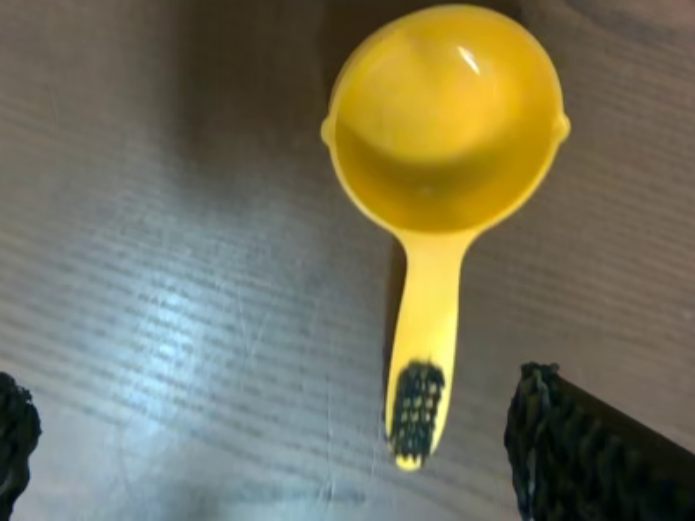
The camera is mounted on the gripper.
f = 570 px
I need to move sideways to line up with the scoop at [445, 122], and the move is six centimetres right.
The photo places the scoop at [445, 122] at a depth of eighteen centimetres.
